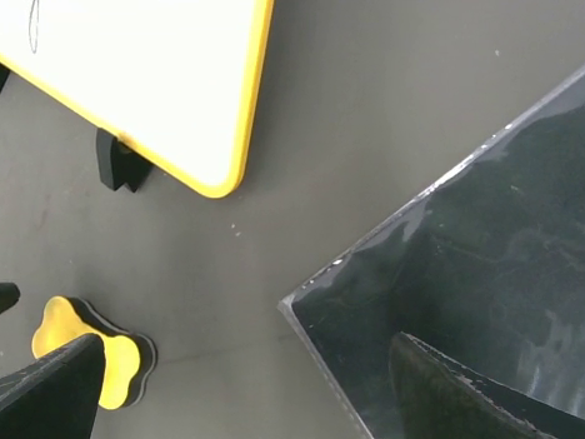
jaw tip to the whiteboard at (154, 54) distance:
14 centimetres
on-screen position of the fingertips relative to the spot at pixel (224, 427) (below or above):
above
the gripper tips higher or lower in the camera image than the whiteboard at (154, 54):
lower
